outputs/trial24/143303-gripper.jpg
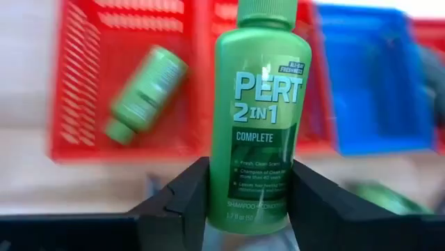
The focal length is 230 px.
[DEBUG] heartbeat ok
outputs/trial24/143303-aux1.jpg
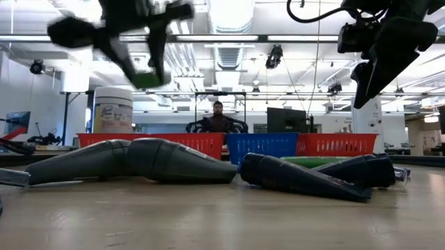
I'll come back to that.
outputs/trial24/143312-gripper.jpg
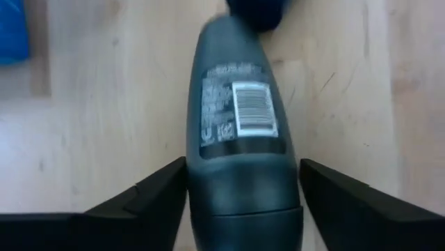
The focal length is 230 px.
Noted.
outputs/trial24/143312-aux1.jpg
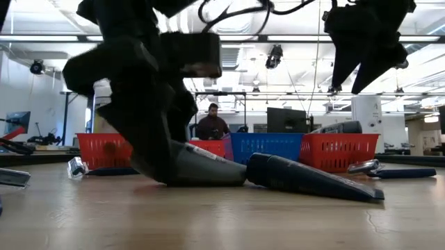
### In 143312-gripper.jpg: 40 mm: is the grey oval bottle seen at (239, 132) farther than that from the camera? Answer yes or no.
yes

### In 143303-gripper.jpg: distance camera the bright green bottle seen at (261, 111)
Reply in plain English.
It's about 76 mm away.

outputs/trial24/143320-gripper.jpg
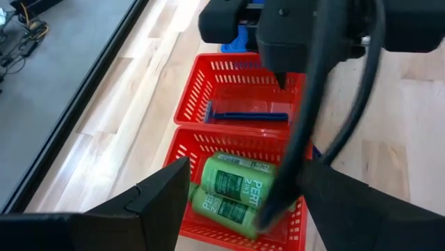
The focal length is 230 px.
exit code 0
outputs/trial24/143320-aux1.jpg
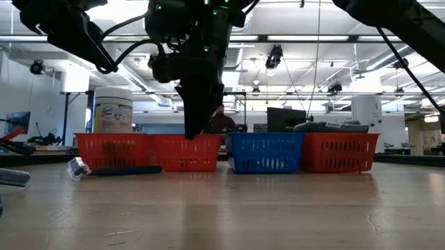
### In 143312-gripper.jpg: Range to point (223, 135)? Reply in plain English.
Close to 75 mm.

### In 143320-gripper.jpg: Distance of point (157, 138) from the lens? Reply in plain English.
Somewhere near 331 mm.

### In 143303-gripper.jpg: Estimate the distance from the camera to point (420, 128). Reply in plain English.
About 231 mm from the camera.

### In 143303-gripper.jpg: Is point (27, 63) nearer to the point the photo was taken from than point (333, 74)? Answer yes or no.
yes

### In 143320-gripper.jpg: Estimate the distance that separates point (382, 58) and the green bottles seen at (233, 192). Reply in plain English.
About 272 mm, straight-line.

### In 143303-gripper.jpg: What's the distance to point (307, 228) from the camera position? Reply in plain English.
Maybe 76 mm.

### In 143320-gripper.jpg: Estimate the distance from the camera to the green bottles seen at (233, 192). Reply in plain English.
I'd estimate 223 mm.

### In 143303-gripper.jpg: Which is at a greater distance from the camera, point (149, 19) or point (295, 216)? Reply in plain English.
Point (149, 19) is the farther one.

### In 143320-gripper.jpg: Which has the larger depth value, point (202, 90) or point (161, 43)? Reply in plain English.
That would be point (161, 43).

